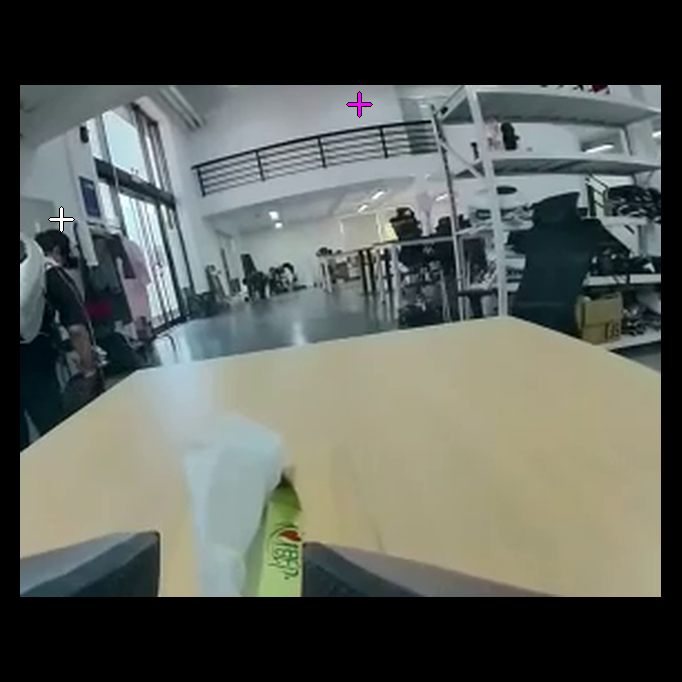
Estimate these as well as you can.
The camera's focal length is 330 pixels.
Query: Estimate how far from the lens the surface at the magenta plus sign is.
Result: The distance from the camera to the surface at the magenta plus sign is 206.8 in.
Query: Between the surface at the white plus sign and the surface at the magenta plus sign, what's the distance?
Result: The actual distance between the surface at the white plus sign and the surface at the magenta plus sign is close to 195.7 in.
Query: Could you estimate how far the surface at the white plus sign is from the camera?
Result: The surface at the white plus sign sits 90.0 in from the camera.
